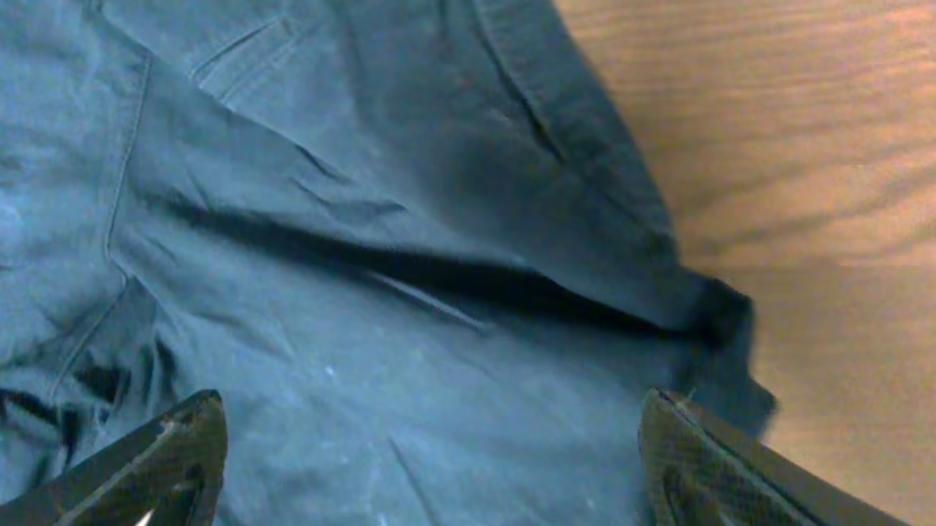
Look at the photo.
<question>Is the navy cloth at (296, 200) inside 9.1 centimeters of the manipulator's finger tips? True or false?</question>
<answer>false</answer>
